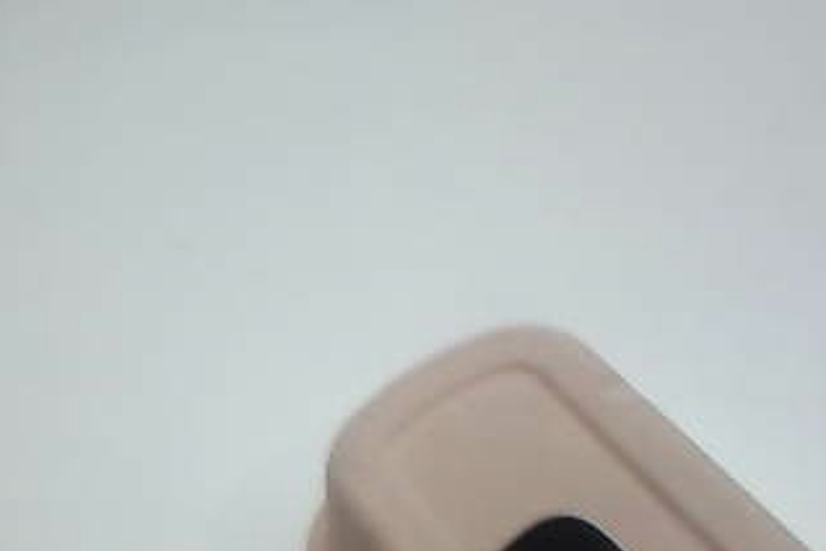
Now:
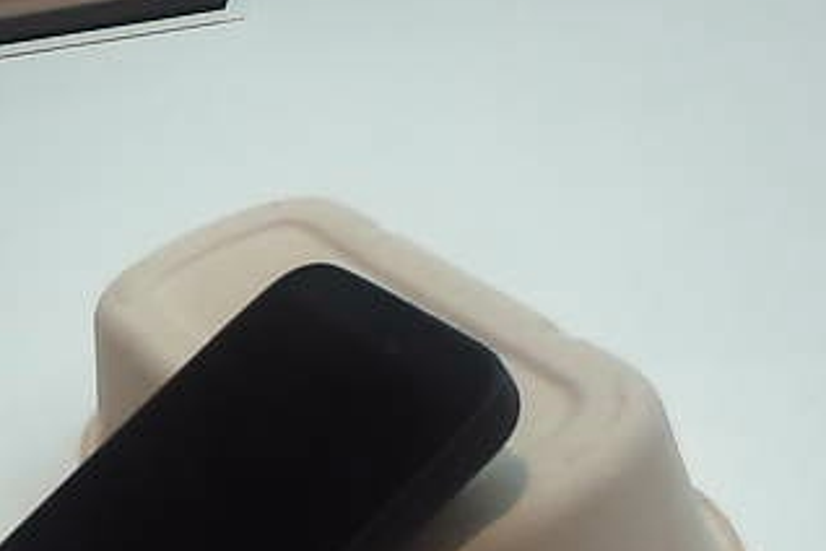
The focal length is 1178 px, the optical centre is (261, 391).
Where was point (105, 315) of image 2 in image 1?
[338, 488]
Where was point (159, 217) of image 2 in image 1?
[353, 230]
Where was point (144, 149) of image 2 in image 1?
[326, 120]
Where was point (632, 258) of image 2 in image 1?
out of view
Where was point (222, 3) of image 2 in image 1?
out of view
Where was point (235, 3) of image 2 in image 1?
out of view
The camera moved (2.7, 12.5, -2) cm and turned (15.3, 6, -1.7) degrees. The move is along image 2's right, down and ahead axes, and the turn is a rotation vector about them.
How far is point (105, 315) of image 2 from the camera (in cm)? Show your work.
Match in image 1: (338, 488)
Lens distortion: small
Corrected for the turn = (338, 488) rotated by (-15.3, -6, 1.7) degrees = (207, 820)
Shift in y = 820 - 315 = 505 px
Pixels from centre = 820 - 391 = 429 px
Depth = (focal length * move down - pixels from centre * move ahead) / shift = (1178 * 12.5 - 429 * (-2)) / 505 = (14725 - (-858)) / 505 = 15583 / 505 = 30.9 cm
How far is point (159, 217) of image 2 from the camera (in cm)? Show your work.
Match in image 1: (353, 230)
Lens distortion: small
Corrected for the turn = (353, 230) rotated by (-15.3, -6, 1.7) degrees = (229, 548)
Shift in y = 548 - 217 = 331 px
Pixels from centre = 548 - 391 = 157 px
Depth = (focal length * move down - pixels from centre * move ahead) / shift = (1178 * 12.5 - 157 * (-2)) / 331 = (14725 - (-314)) / 331 = 15039 / 331 = 45.4 cm
